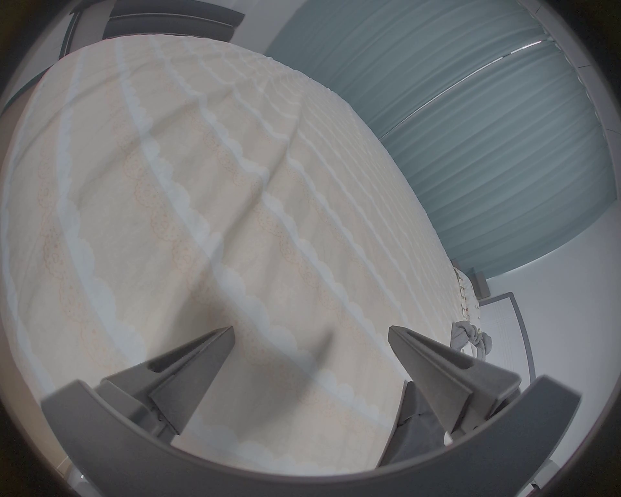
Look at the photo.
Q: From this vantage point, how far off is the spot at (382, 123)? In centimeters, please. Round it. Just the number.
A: 112
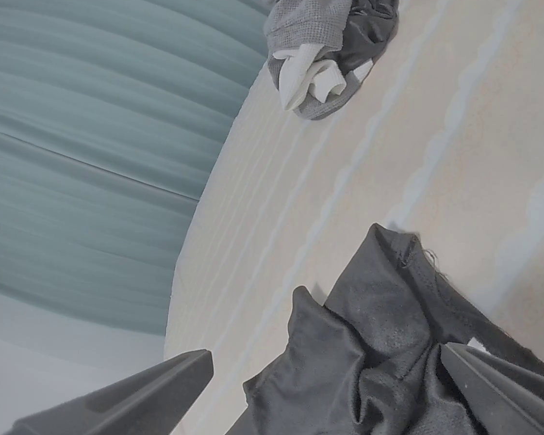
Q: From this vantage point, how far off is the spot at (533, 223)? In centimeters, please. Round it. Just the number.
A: 7
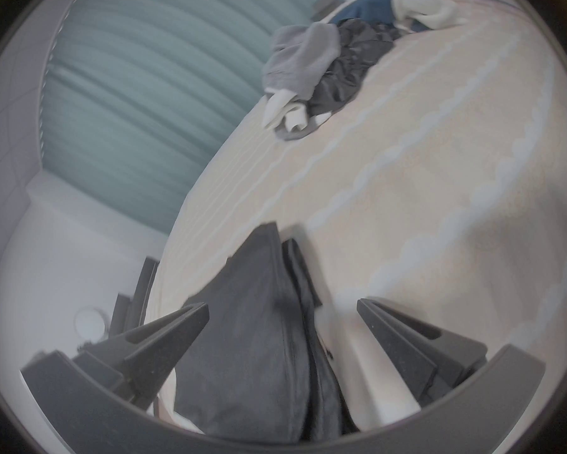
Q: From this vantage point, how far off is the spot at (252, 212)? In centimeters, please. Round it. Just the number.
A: 25
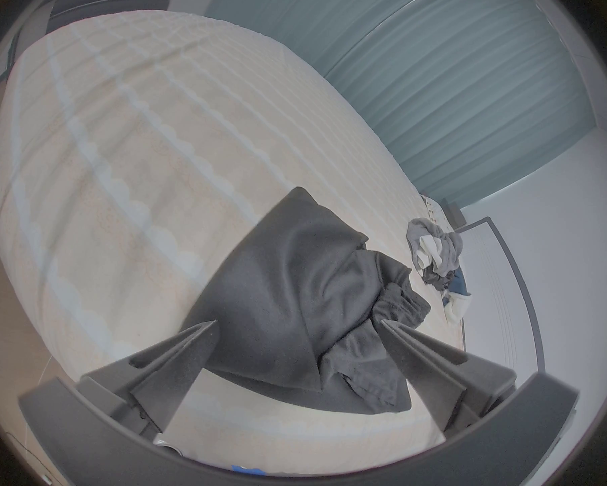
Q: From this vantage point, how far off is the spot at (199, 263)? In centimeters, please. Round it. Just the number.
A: 12
